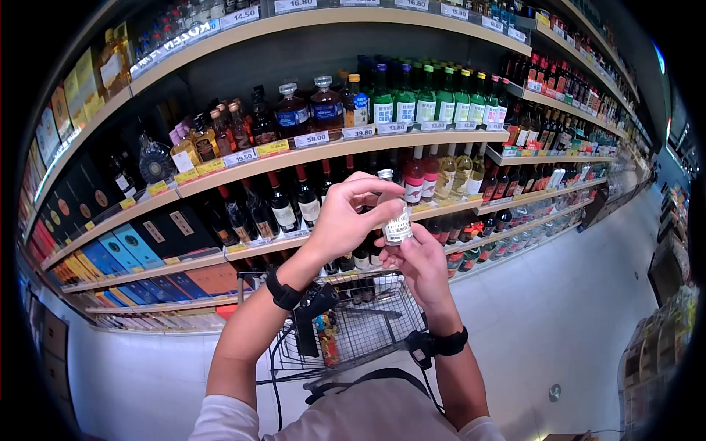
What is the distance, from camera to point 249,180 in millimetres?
695

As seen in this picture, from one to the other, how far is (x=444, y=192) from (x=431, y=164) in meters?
0.180

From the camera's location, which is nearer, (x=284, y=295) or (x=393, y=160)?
(x=284, y=295)

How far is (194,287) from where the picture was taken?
1057mm

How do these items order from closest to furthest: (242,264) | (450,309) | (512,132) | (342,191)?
1. (342,191)
2. (450,309)
3. (512,132)
4. (242,264)

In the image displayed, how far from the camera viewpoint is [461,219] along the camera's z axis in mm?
1188

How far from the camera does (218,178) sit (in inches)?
22.38

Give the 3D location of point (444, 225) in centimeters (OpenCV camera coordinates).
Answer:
(44.7, -3.2, 118.7)

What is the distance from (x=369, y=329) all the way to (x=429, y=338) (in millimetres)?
916

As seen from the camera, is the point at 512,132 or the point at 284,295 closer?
the point at 284,295

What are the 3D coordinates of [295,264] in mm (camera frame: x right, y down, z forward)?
(-85, 42, 279)

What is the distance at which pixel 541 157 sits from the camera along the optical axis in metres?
0.819

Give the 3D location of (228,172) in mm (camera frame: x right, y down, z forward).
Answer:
(-383, -168, 556)

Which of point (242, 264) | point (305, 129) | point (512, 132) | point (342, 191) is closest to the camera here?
point (342, 191)

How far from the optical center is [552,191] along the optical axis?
3.798 ft

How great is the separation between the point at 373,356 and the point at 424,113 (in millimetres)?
1103

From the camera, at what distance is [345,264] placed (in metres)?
1.196

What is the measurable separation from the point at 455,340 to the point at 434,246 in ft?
0.512

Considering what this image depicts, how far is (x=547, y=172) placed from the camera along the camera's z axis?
1.038 metres

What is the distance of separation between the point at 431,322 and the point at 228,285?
1.156m

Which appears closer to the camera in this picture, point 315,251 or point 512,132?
point 315,251

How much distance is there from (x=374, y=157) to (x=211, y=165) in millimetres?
526

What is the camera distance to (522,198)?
113.8 centimetres
